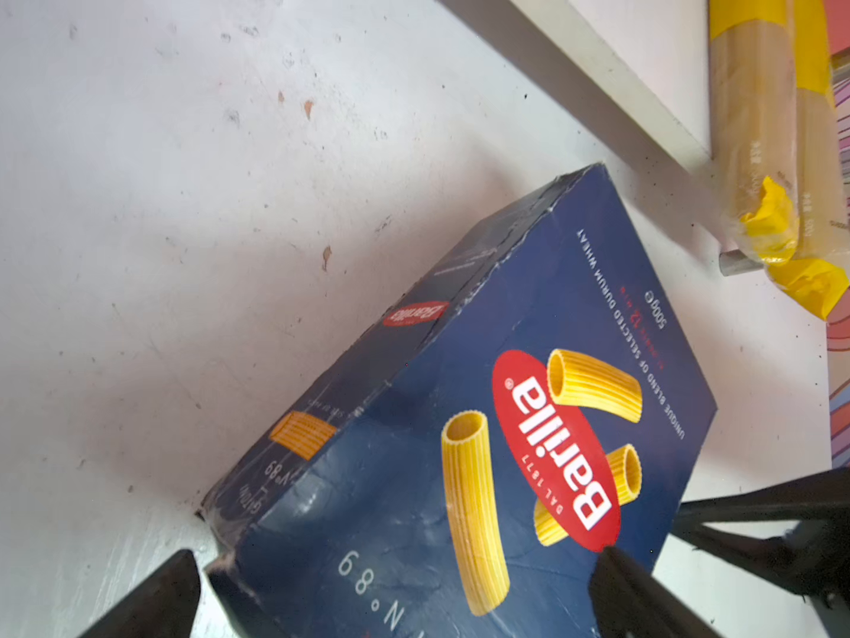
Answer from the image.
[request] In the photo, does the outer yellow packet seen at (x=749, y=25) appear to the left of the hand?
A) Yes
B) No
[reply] B
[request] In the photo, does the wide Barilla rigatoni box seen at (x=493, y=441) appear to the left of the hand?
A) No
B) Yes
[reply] A
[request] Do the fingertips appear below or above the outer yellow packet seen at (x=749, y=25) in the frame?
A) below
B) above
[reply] A
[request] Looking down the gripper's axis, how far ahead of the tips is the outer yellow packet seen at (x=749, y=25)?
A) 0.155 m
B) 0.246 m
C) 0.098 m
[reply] B
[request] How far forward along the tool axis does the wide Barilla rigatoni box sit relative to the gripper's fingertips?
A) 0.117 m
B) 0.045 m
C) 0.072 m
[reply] B
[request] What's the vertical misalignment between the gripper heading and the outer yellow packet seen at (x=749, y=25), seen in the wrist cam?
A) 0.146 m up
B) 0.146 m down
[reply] A
